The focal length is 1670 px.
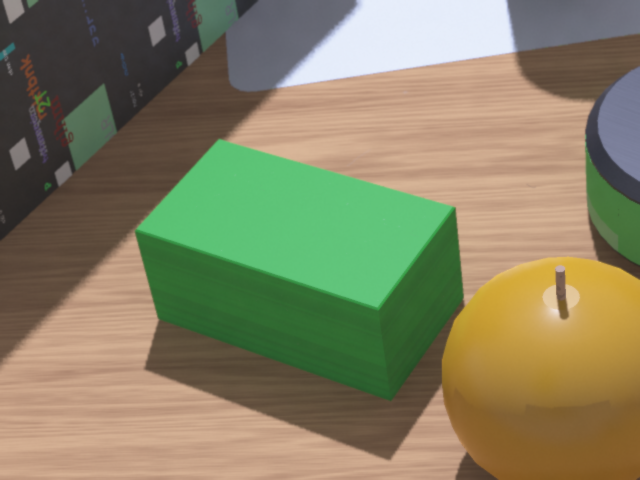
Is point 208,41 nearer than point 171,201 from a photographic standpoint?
No

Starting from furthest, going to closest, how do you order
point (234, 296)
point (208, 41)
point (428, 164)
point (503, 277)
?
point (208, 41), point (428, 164), point (234, 296), point (503, 277)

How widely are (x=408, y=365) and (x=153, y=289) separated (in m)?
0.086

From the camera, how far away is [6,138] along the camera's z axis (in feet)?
1.838

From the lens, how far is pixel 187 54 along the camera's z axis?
0.633 metres

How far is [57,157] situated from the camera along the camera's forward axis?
0.586 meters

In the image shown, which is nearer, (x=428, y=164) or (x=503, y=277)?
(x=503, y=277)

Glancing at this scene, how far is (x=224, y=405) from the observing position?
50.6 centimetres

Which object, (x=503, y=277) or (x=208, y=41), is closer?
(x=503, y=277)

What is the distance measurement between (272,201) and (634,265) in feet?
0.384

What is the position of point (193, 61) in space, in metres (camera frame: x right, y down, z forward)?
(-0.049, -0.068, 0.640)

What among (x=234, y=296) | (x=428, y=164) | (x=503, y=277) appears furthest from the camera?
(x=428, y=164)

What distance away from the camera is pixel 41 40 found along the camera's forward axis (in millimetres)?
560

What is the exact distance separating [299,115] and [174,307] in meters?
0.111

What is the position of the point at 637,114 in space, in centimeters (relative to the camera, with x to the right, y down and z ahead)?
(10.1, -4.0, 52.8)

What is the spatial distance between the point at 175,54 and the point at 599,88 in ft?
0.519

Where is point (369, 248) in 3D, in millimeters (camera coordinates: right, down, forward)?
(15, 2, 491)

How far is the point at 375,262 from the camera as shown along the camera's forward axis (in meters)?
0.486

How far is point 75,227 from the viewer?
576 mm

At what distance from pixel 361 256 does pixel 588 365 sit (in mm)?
90

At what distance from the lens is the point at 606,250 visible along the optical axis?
21.05 inches

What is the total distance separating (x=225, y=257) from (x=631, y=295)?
12.4 centimetres

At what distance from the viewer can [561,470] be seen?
431mm
